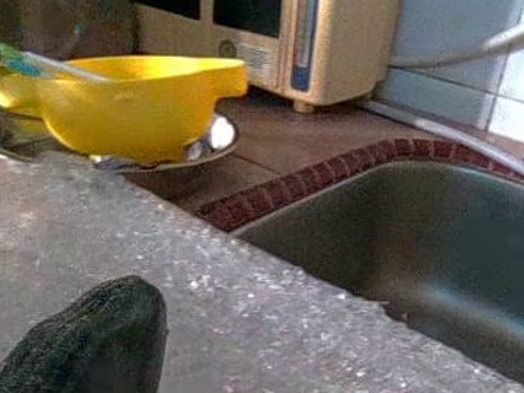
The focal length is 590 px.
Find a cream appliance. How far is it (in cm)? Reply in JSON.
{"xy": [304, 9], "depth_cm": 45.8}
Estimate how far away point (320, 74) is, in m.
0.48
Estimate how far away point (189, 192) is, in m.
0.35
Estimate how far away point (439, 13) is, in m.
0.56
